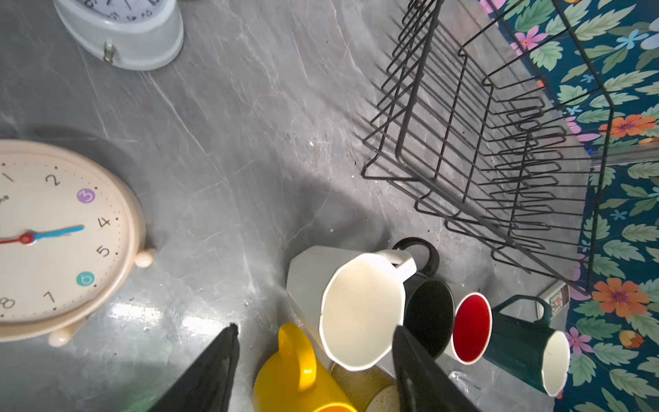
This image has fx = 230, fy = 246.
(1) gripper to the cream clock located at (60, 235): go left or go right?
Solution: left
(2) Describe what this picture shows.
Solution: A robot gripper is over a grey surface with a group of mugs near its fingers, a wire rack at the upper right and clocks on the left.
(3) Please estimate how far the white mug located at (359, 310) lies ahead of the gripper tips along its pointing axis. I need it in centimetres. A rough figure will do. Number only.
Solution: 10
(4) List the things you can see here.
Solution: Two clocks, a black wire rack, several mugs and a floral patterned surface are in view.
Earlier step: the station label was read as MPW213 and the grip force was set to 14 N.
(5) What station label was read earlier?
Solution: MPW213
(6) Which way is the white clock located at (121, 32) from the gripper, left or right?
Solution: left
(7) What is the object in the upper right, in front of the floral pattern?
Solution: A black wire rack
